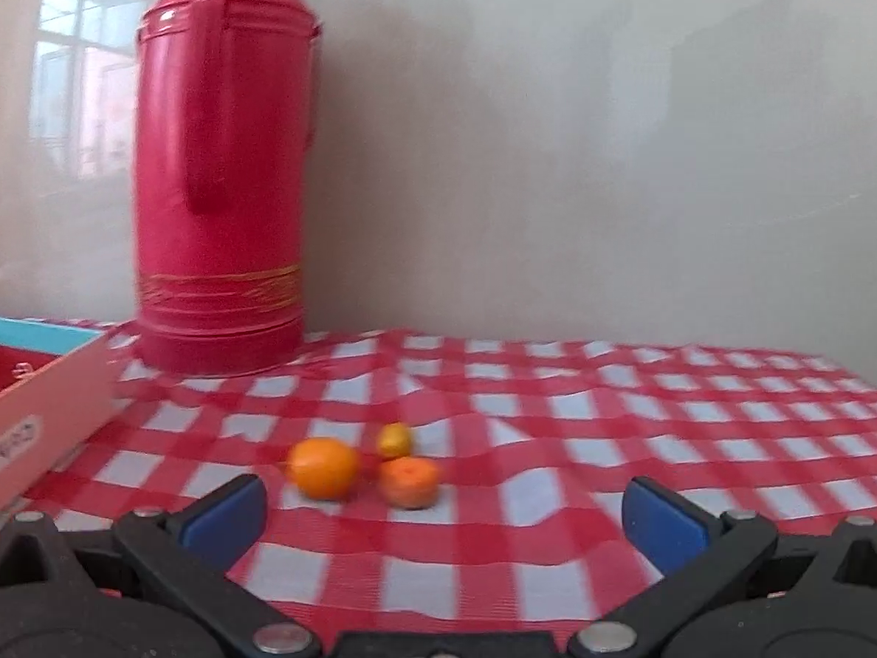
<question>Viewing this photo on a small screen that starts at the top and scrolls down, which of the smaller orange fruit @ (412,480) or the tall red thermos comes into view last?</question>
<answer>the smaller orange fruit</answer>
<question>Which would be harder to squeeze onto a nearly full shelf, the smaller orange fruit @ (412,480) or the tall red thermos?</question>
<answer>the tall red thermos</answer>
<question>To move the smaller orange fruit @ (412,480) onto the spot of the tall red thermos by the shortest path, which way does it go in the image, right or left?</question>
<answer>left</answer>
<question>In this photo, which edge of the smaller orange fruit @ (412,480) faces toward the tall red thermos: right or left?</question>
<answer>left</answer>
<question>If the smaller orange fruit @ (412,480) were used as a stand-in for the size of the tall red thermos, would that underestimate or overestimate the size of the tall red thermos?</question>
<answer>underestimate</answer>
